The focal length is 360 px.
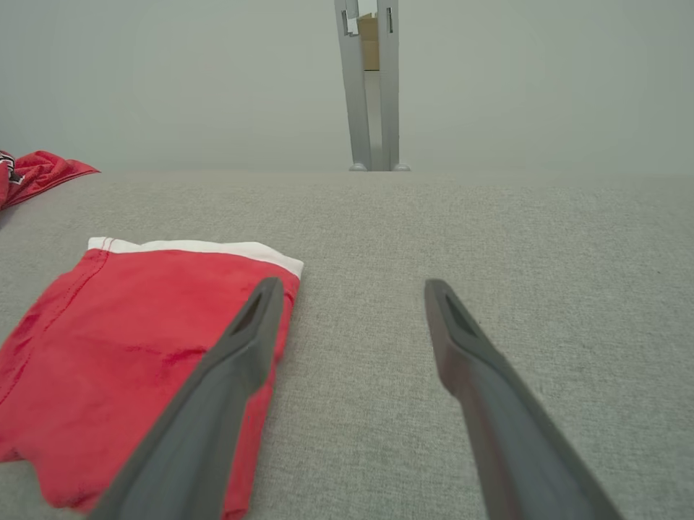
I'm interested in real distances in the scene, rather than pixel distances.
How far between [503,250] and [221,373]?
10.13 inches

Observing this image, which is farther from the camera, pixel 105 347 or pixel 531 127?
pixel 531 127

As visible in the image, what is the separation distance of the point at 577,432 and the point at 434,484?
7.7cm

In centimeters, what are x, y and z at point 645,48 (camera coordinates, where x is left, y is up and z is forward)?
(-45.0, 32.0, 51.9)

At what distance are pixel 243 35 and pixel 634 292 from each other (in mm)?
680

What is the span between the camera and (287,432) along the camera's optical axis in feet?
0.626

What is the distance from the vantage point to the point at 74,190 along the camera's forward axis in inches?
18.59

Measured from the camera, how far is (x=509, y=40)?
0.547 meters

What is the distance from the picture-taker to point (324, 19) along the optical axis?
1.901 ft

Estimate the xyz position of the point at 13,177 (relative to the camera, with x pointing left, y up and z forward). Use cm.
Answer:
(45.1, 11.2, 45.3)

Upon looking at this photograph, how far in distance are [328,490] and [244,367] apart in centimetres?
12.6

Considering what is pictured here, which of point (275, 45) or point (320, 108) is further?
point (320, 108)

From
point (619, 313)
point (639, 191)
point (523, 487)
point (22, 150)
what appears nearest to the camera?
point (523, 487)

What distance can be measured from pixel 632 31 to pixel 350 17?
42.6cm

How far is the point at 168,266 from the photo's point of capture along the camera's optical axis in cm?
24.5

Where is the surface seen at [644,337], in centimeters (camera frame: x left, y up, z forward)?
(-17.9, -4.7, 21.3)

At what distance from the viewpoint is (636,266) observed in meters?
0.257

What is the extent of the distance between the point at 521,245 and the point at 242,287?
21.6 centimetres

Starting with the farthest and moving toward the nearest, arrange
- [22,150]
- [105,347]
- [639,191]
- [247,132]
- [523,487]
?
1. [22,150]
2. [247,132]
3. [639,191]
4. [105,347]
5. [523,487]

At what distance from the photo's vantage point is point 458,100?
0.617m

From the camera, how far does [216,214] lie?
1.198ft

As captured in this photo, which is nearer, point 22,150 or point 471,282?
point 471,282

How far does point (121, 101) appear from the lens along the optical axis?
2.433ft
